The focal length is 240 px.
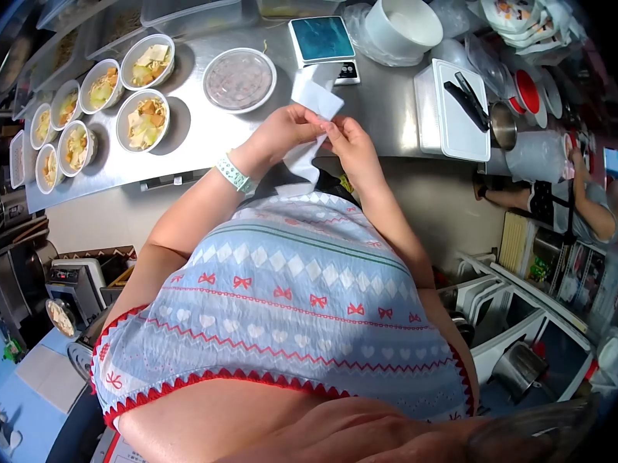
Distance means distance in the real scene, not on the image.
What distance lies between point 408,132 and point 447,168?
3.765 ft

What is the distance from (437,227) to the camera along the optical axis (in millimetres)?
1617

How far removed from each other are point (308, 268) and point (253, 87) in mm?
416

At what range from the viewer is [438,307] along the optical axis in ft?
1.052

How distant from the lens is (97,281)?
0.985 m

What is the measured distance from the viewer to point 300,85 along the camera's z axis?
0.960 feet

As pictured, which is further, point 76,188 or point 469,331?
point 469,331

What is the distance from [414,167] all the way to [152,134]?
1420 millimetres

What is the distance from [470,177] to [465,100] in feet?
4.607

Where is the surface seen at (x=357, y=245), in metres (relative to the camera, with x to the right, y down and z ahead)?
(0.057, 0.016, 0.277)

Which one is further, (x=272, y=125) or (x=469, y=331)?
(x=469, y=331)

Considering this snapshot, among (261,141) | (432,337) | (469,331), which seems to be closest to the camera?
(432,337)

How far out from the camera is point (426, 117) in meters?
0.555

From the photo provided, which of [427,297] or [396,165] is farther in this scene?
[396,165]

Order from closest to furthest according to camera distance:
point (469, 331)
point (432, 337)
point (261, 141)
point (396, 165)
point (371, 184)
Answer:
point (432, 337)
point (261, 141)
point (371, 184)
point (469, 331)
point (396, 165)

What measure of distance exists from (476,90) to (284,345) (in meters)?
0.698

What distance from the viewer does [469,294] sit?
44.50 inches

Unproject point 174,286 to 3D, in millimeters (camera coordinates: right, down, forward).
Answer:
(-131, 54, 202)

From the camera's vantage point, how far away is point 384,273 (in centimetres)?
25.4

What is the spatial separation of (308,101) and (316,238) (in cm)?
19.7

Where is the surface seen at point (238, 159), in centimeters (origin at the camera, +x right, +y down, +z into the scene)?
(-9.7, -10.1, 31.2)

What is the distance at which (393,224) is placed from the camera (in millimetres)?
351

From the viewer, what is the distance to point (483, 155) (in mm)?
491
